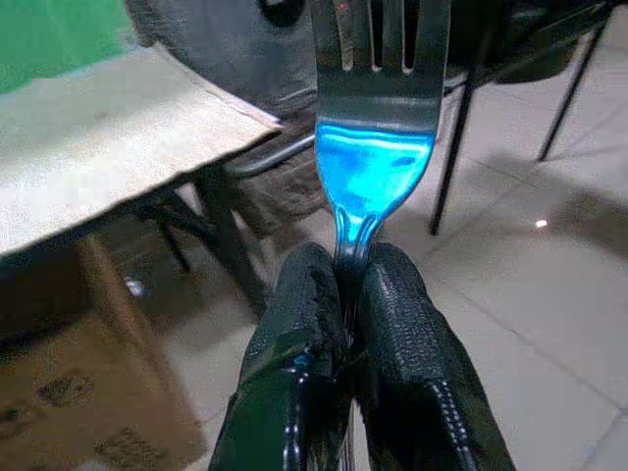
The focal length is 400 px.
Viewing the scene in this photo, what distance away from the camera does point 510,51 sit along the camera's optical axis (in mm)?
848

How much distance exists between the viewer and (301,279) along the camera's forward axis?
7.5cm

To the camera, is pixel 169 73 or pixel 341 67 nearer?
pixel 341 67

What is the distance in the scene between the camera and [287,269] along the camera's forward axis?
82 mm

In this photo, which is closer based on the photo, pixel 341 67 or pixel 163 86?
pixel 341 67

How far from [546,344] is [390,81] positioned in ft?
3.087

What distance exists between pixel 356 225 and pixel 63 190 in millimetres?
309

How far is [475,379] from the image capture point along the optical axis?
60 millimetres

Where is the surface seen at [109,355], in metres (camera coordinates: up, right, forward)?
(-0.155, -0.254, 0.498)

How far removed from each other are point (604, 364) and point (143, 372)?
2.919ft

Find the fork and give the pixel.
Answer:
(378, 147)

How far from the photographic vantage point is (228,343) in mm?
943

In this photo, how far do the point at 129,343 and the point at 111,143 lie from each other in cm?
29.2

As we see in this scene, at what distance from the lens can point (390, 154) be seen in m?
0.105

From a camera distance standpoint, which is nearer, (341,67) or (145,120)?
(341,67)

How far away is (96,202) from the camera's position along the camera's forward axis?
300mm

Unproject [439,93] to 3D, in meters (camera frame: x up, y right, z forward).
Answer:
(0.036, 0.033, 0.103)

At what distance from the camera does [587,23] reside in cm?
92.4
